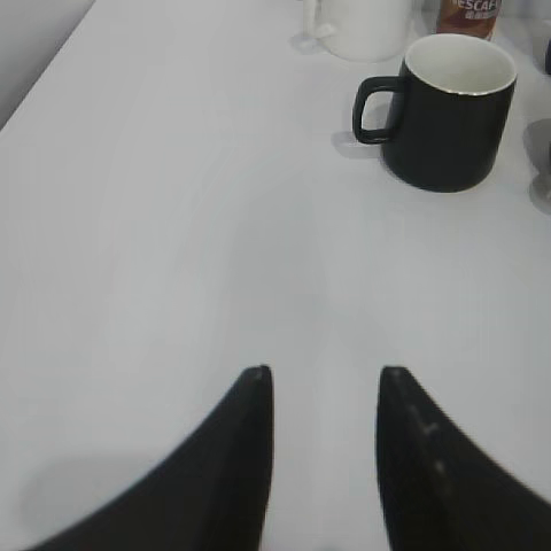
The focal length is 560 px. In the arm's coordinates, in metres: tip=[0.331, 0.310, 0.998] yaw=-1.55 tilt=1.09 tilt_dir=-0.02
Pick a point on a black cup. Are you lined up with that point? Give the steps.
Black cup: pixel (450, 109)
Going straight down, the gripper lands: below the image
Offset right in the image ≈ 0.093 m
Offset up in the image ≈ 0.263 m
Image right, in the arm's axes = (cos(yaw), sin(yaw)) = (cos(-1.55), sin(-1.55)) = (0.021, -1.000)
Image up, in the arm's axes = (-sin(yaw), cos(yaw)) = (1.000, 0.021)
Move = offset right × image right + offset up × image up = 0.093 × (0.021, -1.000) + 0.263 × (1.000, 0.021) = (0.265, -0.087) m
Goal = tip + move = (0.331, 0.310) + (0.265, -0.087) = (0.596, 0.223) m
Distance to move = √(0.265² + (-0.087)²) = 0.279 m
Lined up (within 0.02 m)? 0.279 ≥ 0.02, so no
